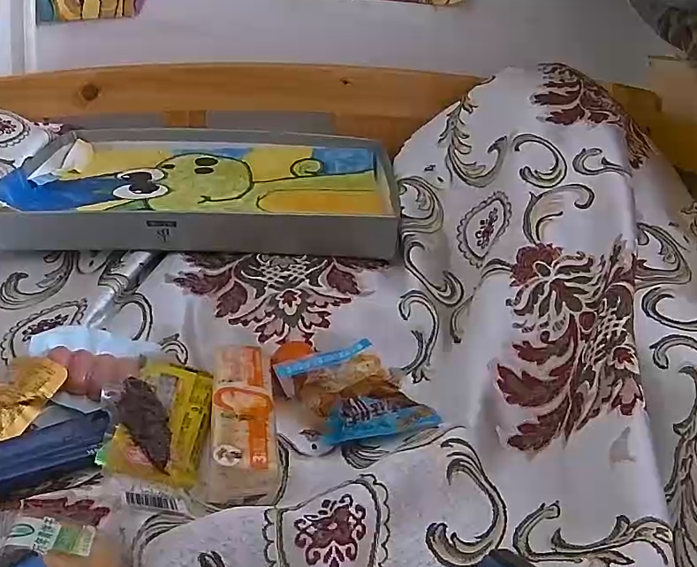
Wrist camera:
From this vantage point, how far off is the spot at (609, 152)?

49.2cm

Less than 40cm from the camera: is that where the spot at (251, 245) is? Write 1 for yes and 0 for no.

0

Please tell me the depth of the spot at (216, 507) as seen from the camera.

31.4cm

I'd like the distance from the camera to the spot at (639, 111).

74.1cm

